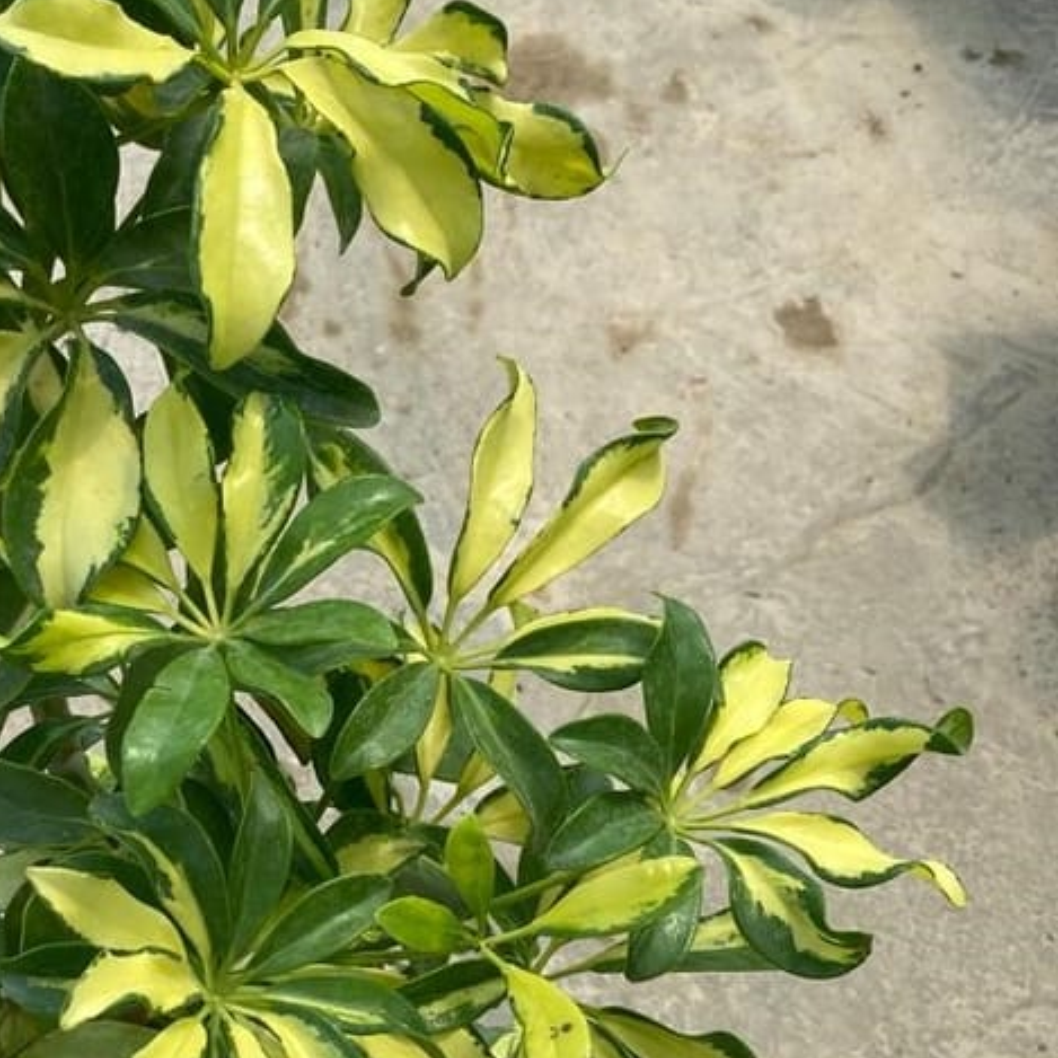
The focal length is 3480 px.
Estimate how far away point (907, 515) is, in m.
2.035
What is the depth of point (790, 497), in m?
2.045
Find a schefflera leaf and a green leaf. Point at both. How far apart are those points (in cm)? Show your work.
Schefflera leaf: pixel (75, 486), depth ≈ 111.8 cm
Green leaf: pixel (242, 226), depth ≈ 102.4 cm
Gap in the image plane ≈ 8.8 cm
Depth gap = 111.8 - 102.4 = 9.4 cm
Total distance = √(gap in the image plane² + depth gap²) = √(8.8² + 9.4²) = 12.9 cm
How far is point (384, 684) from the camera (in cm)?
120.6
